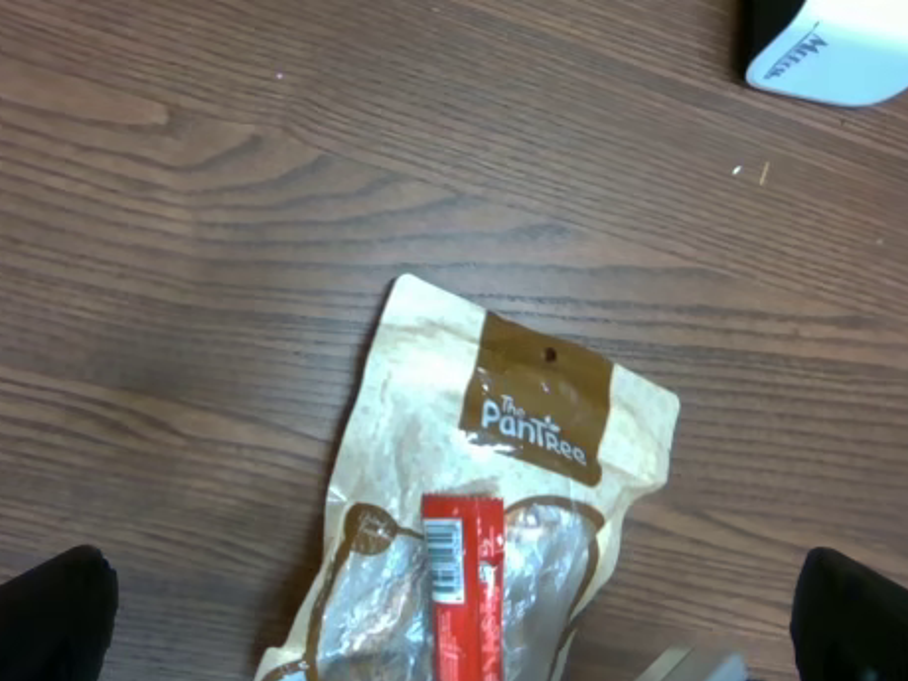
Operator: Is the packet near 498,413 positioned less than 280 mm from the arm's fingertips? True or false?
Robot: True.
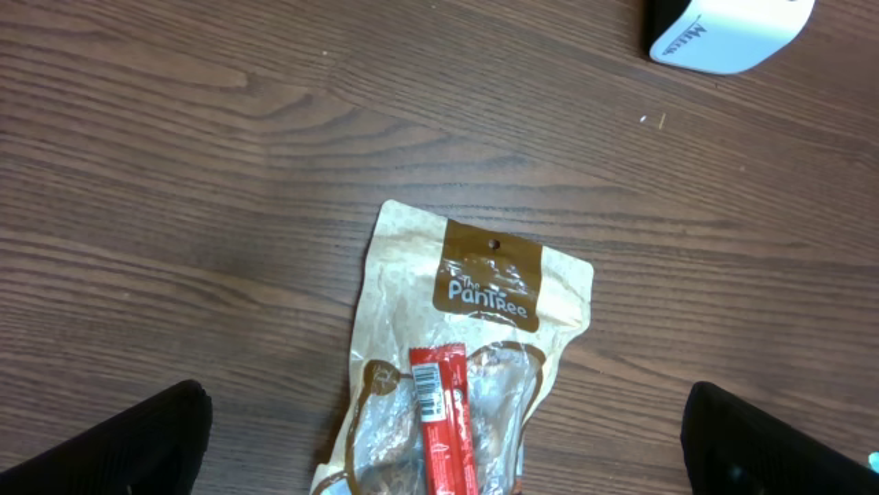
Operator: Is the tan snack pouch positioned less than 90 mm from the arm's fingertips? True or false?
Robot: False.
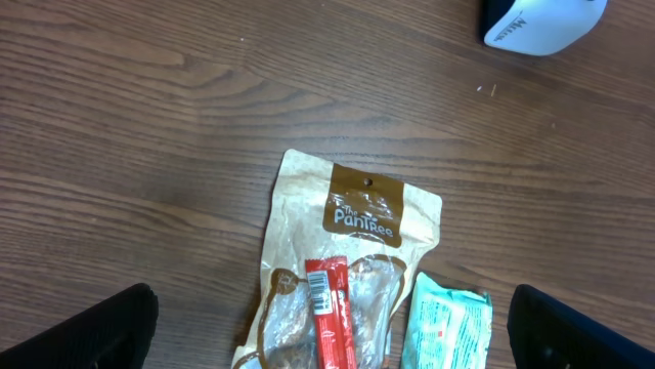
Operator: Is the teal packet positioned less than 100 mm from the arm's fingertips? True or false?
Robot: False.
